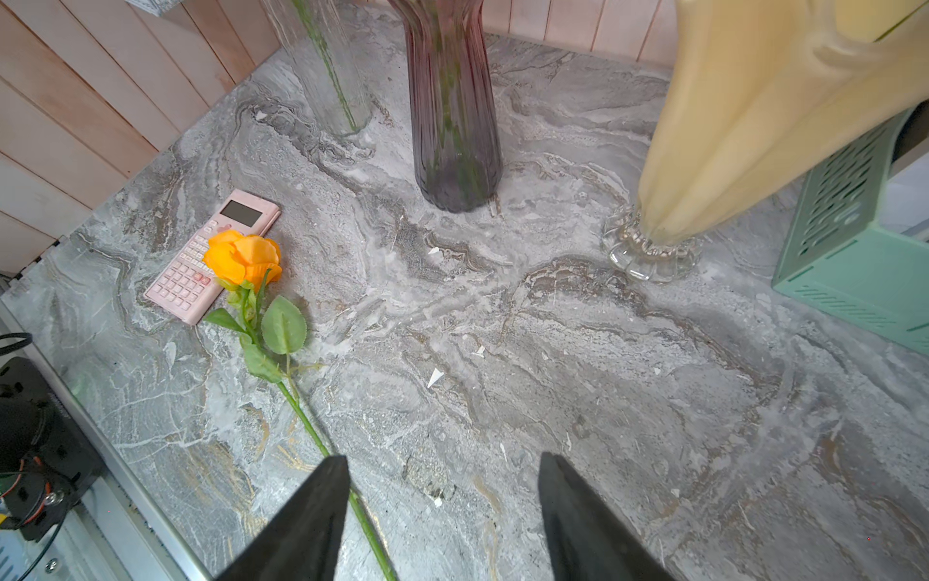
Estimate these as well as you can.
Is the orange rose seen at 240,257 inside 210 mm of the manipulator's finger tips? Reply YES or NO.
NO
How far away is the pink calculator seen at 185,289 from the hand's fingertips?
417 mm
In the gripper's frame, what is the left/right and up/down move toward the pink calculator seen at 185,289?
left 305 mm / down 83 mm
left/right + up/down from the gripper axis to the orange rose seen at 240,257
left 217 mm / down 38 mm
